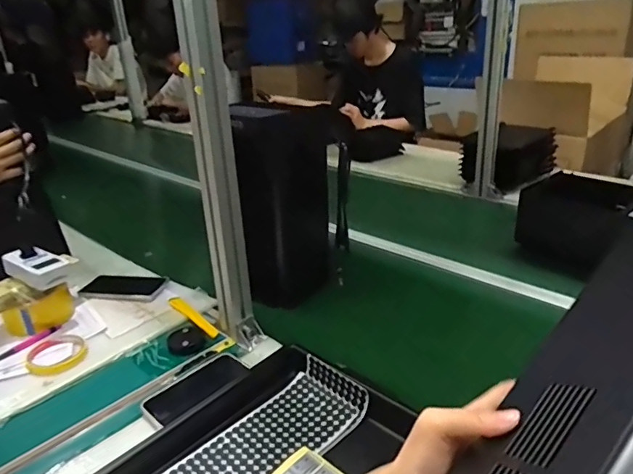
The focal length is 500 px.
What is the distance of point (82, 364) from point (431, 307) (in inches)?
23.26

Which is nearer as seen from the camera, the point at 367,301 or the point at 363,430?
the point at 363,430

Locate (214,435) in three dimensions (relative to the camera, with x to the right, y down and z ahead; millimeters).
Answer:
(-127, 248, 632)

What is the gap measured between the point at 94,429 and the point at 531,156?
4.453ft

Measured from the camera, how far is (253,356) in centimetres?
80.0

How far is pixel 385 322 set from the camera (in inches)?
35.88

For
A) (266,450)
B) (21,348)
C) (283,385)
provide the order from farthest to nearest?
(21,348), (283,385), (266,450)

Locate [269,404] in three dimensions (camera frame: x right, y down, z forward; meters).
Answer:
(-0.062, 0.223, 0.670)

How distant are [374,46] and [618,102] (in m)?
1.00

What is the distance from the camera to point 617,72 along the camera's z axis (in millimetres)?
1980

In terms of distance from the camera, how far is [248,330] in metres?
0.83

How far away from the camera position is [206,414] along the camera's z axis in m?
0.64

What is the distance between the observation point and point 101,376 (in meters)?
0.79

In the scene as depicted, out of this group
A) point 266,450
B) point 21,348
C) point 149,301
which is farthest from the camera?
point 149,301

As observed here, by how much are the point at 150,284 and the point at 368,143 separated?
119.2cm

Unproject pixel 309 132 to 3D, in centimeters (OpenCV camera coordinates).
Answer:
(-1.3, -20.9, 100.6)

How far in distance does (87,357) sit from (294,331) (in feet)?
1.10

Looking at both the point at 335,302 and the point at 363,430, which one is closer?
the point at 363,430

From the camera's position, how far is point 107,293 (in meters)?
1.00

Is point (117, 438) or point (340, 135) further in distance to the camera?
point (340, 135)

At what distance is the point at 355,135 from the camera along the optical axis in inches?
78.28

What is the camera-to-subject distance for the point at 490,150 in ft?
4.57

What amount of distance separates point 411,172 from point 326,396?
1188 mm
